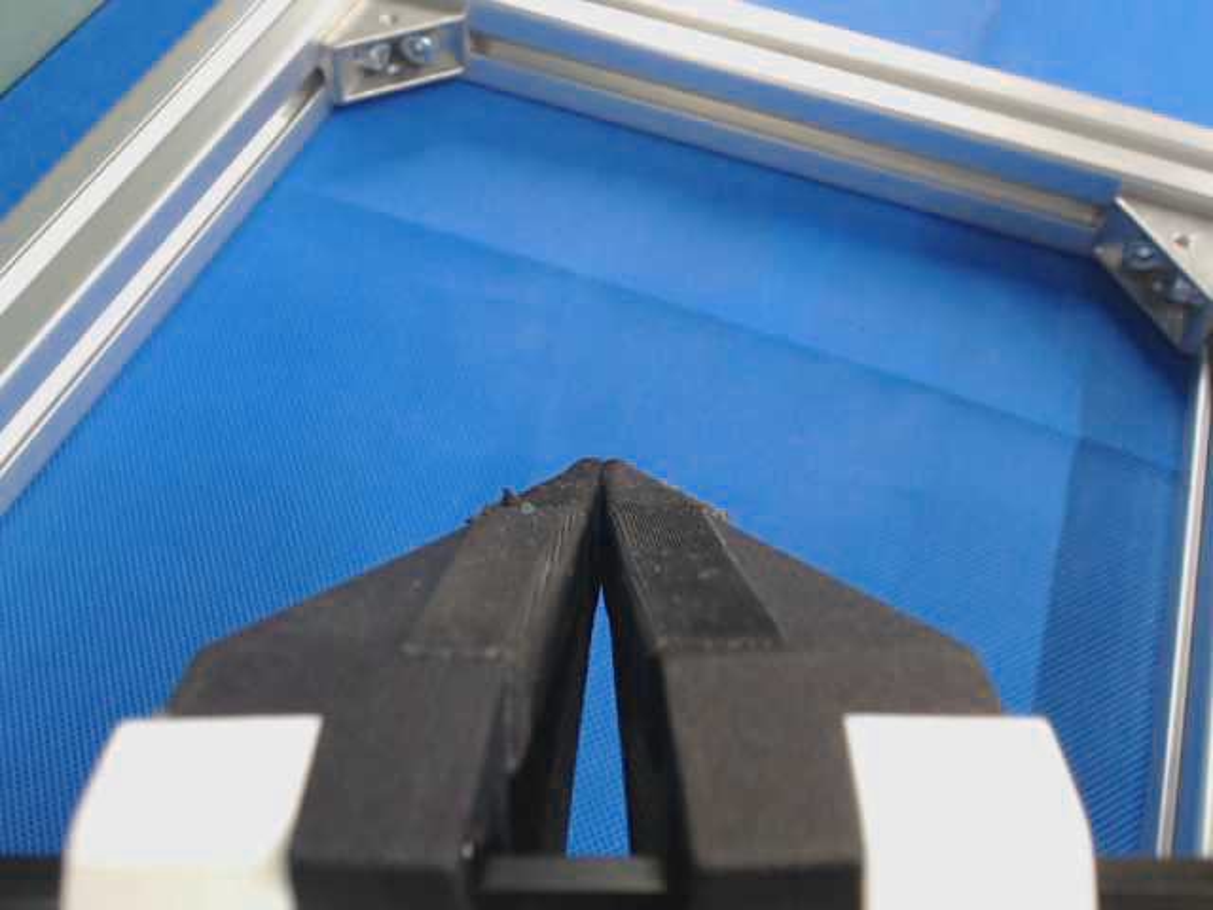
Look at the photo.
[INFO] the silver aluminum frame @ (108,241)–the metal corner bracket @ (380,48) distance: 3.6 inches
